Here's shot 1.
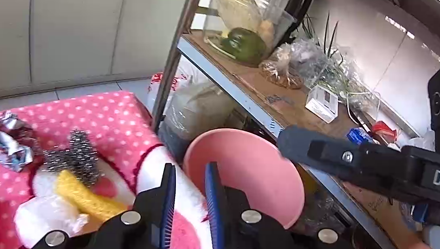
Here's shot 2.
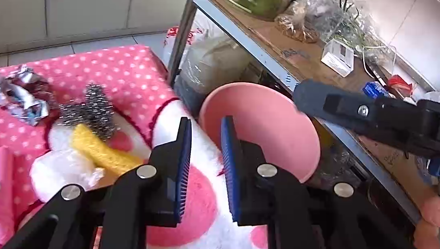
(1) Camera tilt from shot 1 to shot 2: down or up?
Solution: down
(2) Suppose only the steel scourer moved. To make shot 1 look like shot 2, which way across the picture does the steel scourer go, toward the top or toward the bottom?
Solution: toward the top
